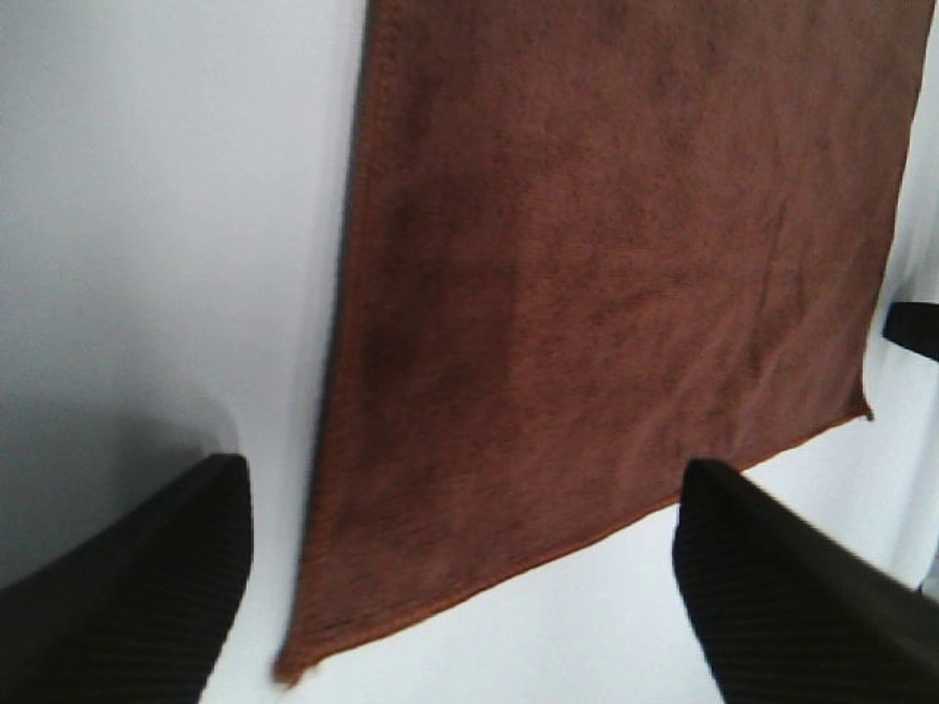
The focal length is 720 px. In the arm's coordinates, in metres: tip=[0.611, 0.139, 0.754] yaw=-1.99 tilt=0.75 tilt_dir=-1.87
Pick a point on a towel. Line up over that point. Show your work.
Towel: pixel (616, 280)
Spot straight below the gripper: (359, 448)
Offset right in the picture ≈ 0.087 m
Offset up in the picture ≈ 0.021 m
Picture right, in the arm's axes = (cos(yaw), sin(yaw)) = (cos(-1.99), sin(-1.99)) = (-0.407, -0.913)
Picture up, in the arm's axes = (-sin(yaw), cos(yaw)) = (0.913, -0.407)
Move = offset right · picture right + offset up · picture up = 0.087 · (-0.407, -0.913) + 0.021 · (0.913, -0.407) = (-0.016, -0.088) m
Goal = tip + move = (0.611, 0.139) + (-0.016, -0.088) = (0.595, 0.051) m
Distance to move = √((-0.016)² + (-0.088)²) = 0.089 m
Lined up already (within 0.02 m)? 0.089 ≥ 0.02, so no
